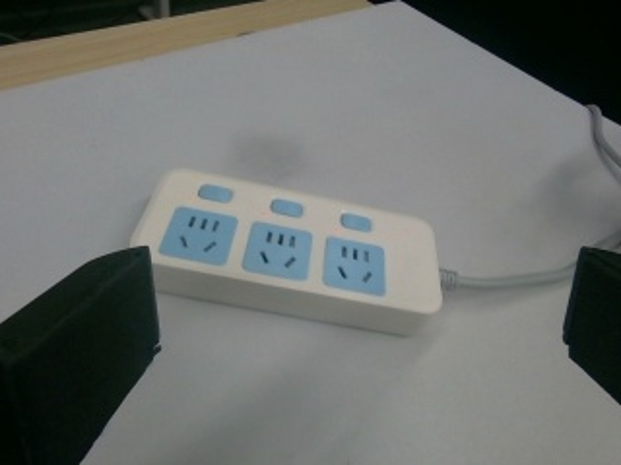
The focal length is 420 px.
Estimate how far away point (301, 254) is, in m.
0.23
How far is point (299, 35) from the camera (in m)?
0.46
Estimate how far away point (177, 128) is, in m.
0.32
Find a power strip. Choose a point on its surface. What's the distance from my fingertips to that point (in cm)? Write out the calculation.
Where the fingertips would meet: at (358, 260), depth ≈ 11.4 cm
Power strip: at (262, 247), depth ≈ 22.9 cm
Ahead = object depth - fingertip depth = 22.9 - 11.4 = 11.5 cm
Right of the fingertips ≈ -4.2 cm
Down from the fingertips ≈ 0.0 cm
Distance = √(ahead² + right² + down²) = √(11.5² + (-4.2)² + 0.0²) = 12.2 cm
